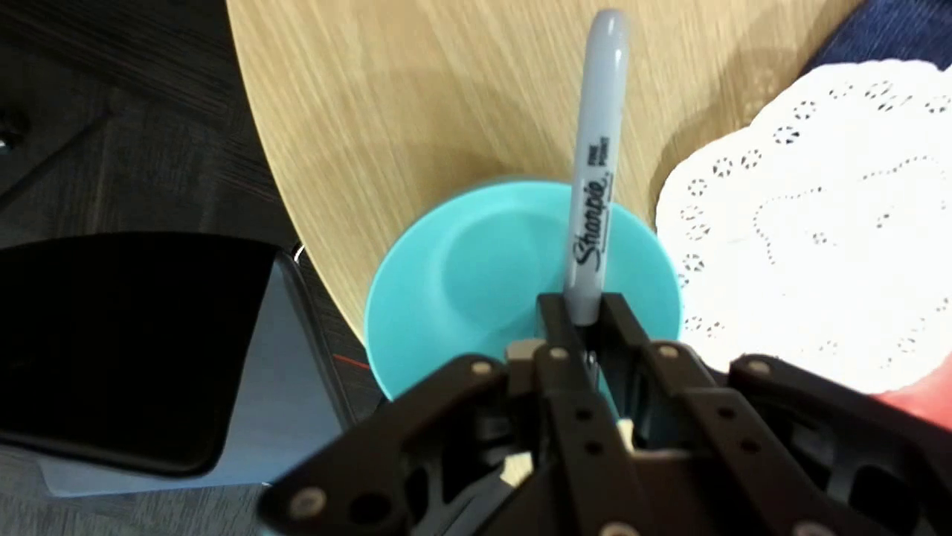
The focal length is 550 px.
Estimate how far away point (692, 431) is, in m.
0.096
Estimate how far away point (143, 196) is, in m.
1.085
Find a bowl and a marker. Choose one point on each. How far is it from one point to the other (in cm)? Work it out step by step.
Bowl: pixel (476, 284), depth ≈ 34.3 cm
Marker: pixel (595, 170), depth ≈ 14.1 cm
Gap across the image ≈ 4.7 cm
Depth gap = 34.3 − 14.1 = 20.2 cm
Straight-line distance = √(gap across the image² + depth gap²) = √(4.7² + 20.2²) = 20.7 cm
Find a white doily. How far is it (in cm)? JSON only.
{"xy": [817, 223], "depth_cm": 33.1}
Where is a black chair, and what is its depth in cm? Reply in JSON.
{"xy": [134, 334], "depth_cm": 43.2}
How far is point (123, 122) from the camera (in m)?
1.022
